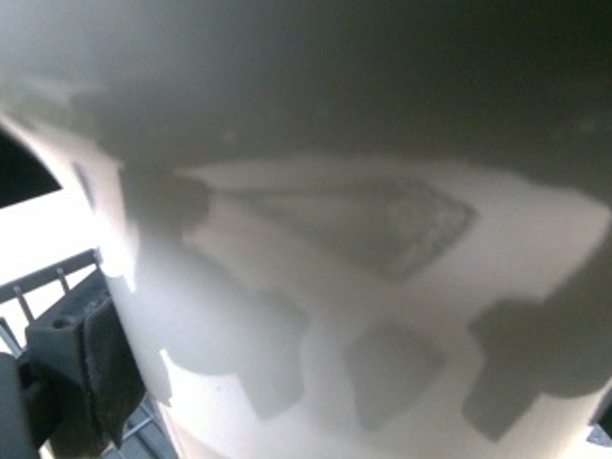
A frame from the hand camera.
Of the two, the surface at x=6, y=427 and the surface at x=69, y=262, the farther is the surface at x=69, y=262.
Going straight from the surface at x=69, y=437 to the surface at x=113, y=371 covers 12 millimeters.
Along the camera's viewing axis, the surface at x=8, y=236 is 413 millimeters out.
From where the picture was taken, the surface at x=113, y=371 is about 70 millimeters away.
The estimated depth of the surface at x=69, y=437 from the camera is 67 millimeters.
The distance between the lens and the surface at x=83, y=387 is 64 millimeters.
The photo places the surface at x=65, y=349 at a depth of 63 millimeters.
